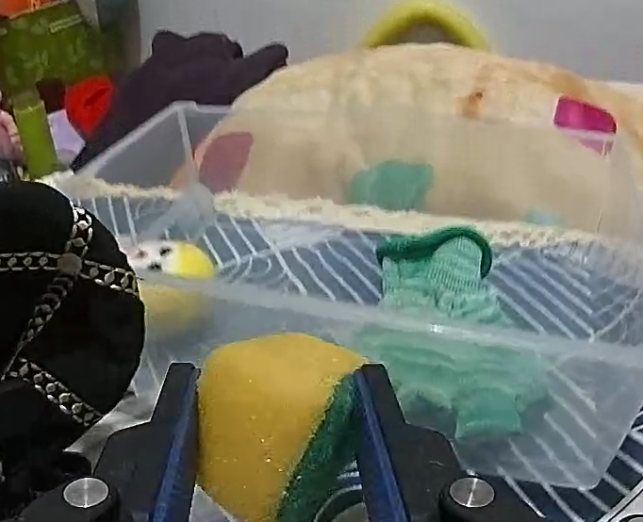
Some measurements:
**Which is the more distant of pixel [286, 457] and pixel [307, 257]?
a. pixel [286, 457]
b. pixel [307, 257]**
b. pixel [307, 257]

**Give the depth of pixel [612, 447] relative to the camera.
a. 280 millimeters
b. 170 millimeters**
b. 170 millimeters

**Judge whether pixel [464, 189] lies more than 200 millimeters away from the camera.
a. No
b. Yes**
b. Yes

**Pixel [100, 358] is how far from the camera?
a. 172 millimeters
b. 98 millimeters
c. 302 millimeters**
a. 172 millimeters

**i need the depth for pixel [229, 252]
a. 330 millimeters
b. 660 millimeters**
a. 330 millimeters

**What's the spatial distance between pixel [612, 447] and pixel [229, 252]?
a. 229 millimeters
b. 148 millimeters**
a. 229 millimeters

**Quick one: depth of pixel [521, 261]?
a. 172 millimeters
b. 538 millimeters
c. 304 millimeters
d. 953 millimeters**
c. 304 millimeters

